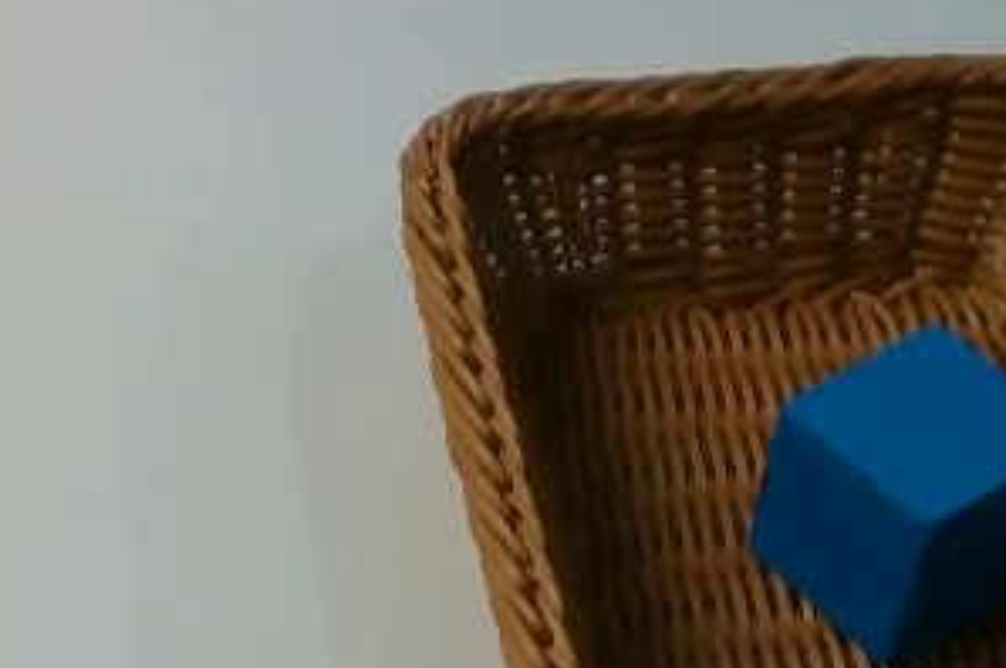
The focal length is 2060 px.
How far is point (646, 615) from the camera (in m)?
0.516
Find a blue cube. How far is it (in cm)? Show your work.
Pixel: (919, 474)
Edges: (818, 609), (1002, 372)
Span in the image = sqrt((1002 - 818)**2 + (609 - 372)**2) = 300 px
Actual span ~ 7.0 cm
Depth = focal length * actual span / span in the image = 2060 * 7.0 / 300 = 48.1 cm
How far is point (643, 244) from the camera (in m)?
0.589
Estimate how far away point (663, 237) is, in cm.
58.8
